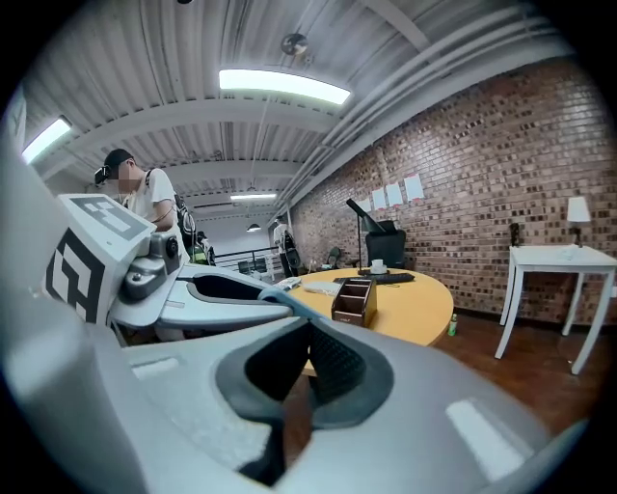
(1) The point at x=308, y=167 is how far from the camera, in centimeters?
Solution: Its depth is about 298.1 cm.
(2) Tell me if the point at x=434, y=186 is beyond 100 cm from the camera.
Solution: Yes
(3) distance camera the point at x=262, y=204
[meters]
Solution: Around 5.190 m.
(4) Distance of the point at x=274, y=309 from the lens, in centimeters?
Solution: I'd say 11.2 cm.
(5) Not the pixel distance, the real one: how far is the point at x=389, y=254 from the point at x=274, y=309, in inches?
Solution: I get 70.8 in.
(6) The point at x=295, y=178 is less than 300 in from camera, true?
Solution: Yes
